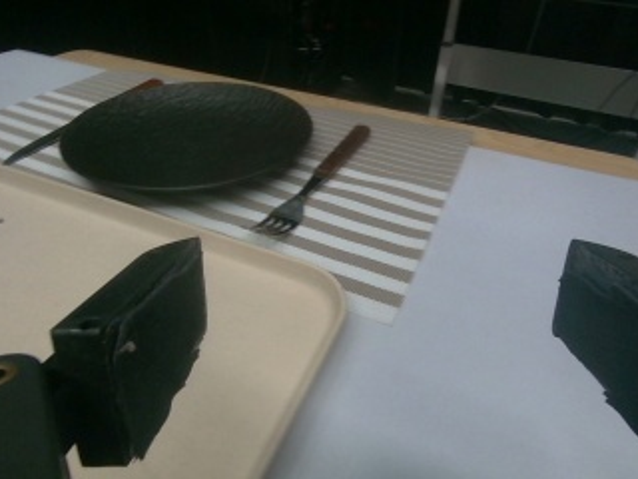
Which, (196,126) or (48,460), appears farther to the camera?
(196,126)

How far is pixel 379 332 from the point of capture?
0.777ft

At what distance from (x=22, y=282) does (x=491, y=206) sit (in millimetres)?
321

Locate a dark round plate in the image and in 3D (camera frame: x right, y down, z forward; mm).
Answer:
(186, 134), at (-120, -96, 400)

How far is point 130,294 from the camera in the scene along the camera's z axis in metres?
0.071

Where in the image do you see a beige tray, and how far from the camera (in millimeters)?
(36, 262), 273 millimeters

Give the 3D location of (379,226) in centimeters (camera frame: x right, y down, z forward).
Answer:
(4.4, -0.9, 31.2)

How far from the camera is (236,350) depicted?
0.737 feet

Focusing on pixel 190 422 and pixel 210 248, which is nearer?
pixel 190 422

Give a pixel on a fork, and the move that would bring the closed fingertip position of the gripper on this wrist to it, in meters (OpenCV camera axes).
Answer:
[314,178], offset (-0.017, -0.056, 0.240)

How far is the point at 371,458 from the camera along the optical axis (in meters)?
0.184

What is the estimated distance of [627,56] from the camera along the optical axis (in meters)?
1.629

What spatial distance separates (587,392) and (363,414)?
11.2 cm

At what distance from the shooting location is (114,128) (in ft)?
1.297

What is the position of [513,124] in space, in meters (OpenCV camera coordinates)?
(0.866, -0.511, 1.889)

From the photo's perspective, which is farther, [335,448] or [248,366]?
[248,366]

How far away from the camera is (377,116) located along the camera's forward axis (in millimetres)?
478

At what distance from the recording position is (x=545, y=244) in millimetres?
298

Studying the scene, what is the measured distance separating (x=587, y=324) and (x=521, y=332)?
171 mm

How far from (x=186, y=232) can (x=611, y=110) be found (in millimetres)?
1653
